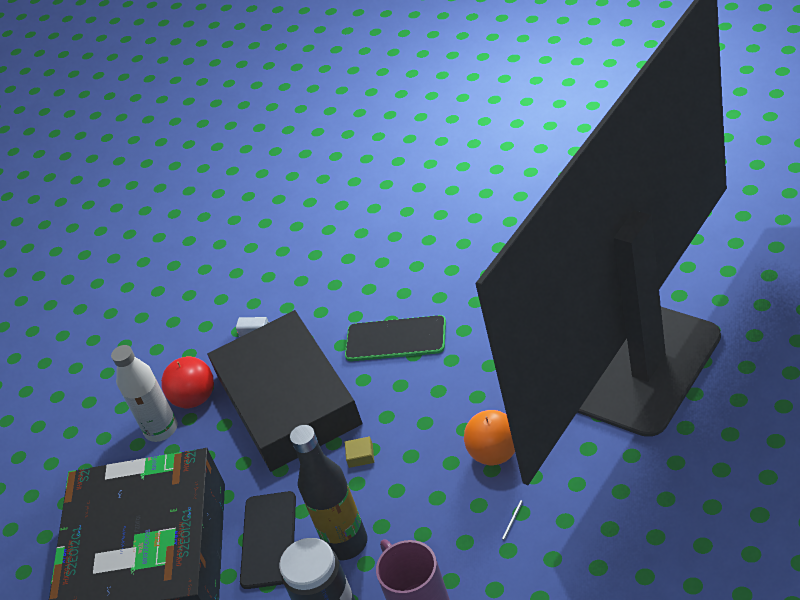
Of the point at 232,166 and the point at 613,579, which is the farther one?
the point at 232,166

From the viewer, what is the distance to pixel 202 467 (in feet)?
6.150

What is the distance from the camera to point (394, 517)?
185.9 centimetres

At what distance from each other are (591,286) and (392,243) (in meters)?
0.570

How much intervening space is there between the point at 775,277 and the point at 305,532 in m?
0.774

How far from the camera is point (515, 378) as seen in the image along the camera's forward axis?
1.623m

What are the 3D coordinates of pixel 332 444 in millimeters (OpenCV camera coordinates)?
(-96, 206, 1969)

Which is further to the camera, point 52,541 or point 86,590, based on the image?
point 52,541

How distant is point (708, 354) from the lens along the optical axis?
1930mm

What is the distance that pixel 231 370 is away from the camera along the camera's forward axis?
2.035 metres

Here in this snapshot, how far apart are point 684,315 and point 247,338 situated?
0.645 meters

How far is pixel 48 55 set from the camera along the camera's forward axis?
9.338ft

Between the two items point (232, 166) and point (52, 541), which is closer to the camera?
point (52, 541)

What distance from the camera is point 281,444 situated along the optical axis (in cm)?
193.2

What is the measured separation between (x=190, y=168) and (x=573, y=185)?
1056 millimetres

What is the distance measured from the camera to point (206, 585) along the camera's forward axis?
1.777 meters

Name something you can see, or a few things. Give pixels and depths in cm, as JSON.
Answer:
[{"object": "mug", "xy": [409, 572], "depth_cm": 175.3}, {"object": "bottle", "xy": [143, 395], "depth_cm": 197.1}]

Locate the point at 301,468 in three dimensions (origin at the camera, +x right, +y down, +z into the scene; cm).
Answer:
(-12.3, 21.0, 172.2)
